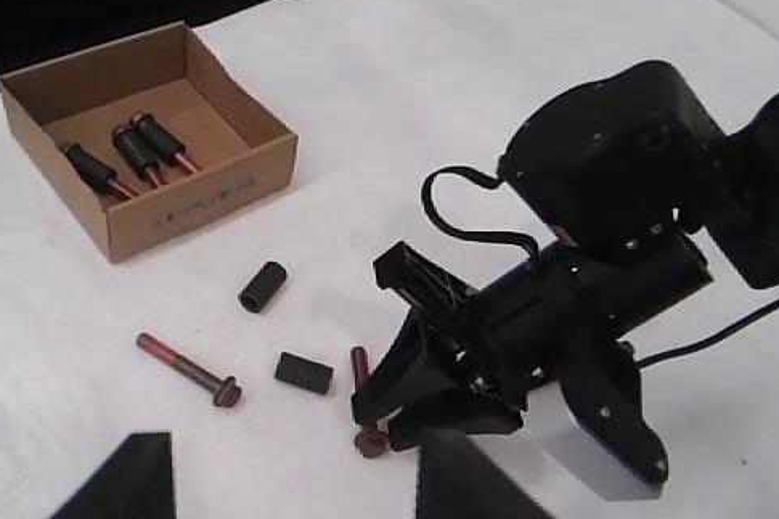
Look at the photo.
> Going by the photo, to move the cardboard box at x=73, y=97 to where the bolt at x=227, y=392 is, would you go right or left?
Right
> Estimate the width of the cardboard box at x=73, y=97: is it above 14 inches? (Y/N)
N
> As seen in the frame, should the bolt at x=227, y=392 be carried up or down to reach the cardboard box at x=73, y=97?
Up
